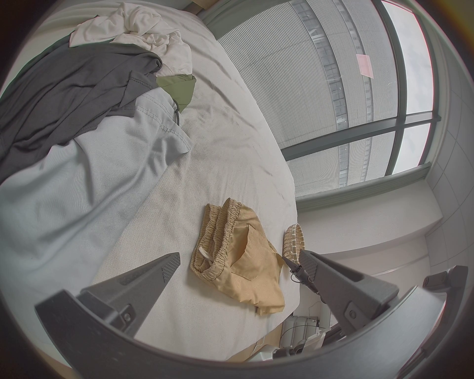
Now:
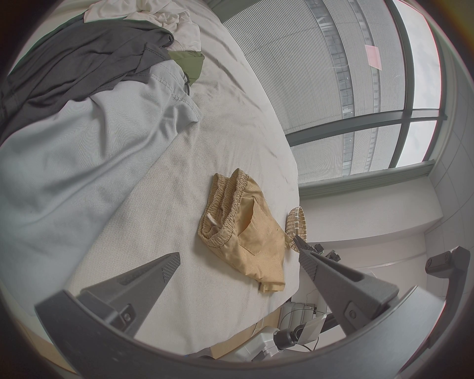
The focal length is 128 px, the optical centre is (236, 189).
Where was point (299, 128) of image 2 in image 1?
[294, 141]
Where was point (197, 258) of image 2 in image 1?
[190, 290]
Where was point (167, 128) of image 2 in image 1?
[155, 164]
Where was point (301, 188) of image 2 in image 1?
[298, 201]
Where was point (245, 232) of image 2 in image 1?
[239, 261]
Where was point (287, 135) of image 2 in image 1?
[283, 149]
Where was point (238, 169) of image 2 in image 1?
[229, 199]
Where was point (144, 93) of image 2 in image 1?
[130, 129]
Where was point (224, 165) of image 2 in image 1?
[217, 193]
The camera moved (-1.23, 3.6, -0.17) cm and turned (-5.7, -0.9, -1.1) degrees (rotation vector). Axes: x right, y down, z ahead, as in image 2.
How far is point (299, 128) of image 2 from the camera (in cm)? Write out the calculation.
In image 1: (294, 141)
Lens distortion: too large to triangulate
Depth by eye ≈ 129.2 cm
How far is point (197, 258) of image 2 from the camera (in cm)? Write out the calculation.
In image 1: (190, 290)
Lens distortion: too large to triangulate
Depth by eye ≈ 19.6 cm
